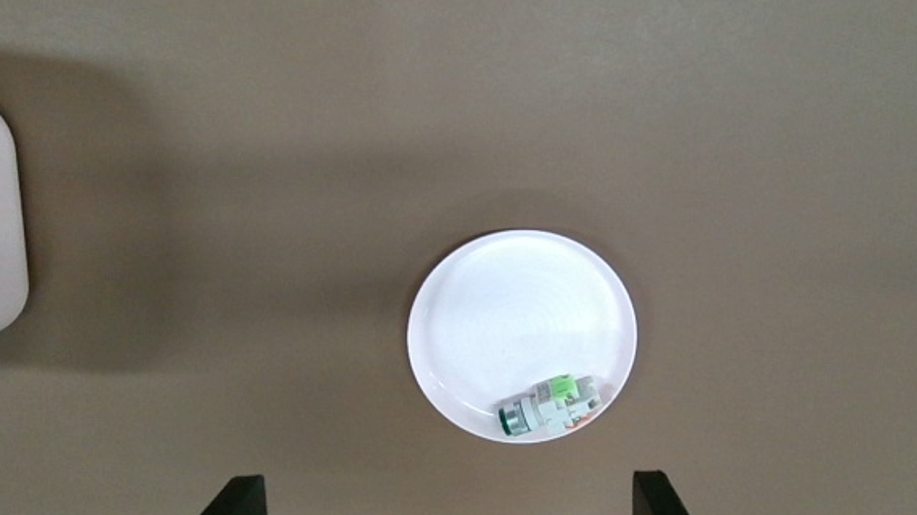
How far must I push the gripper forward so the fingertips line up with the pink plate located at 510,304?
Something like 34.5 cm.
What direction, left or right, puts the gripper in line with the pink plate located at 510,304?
Right, that's it.
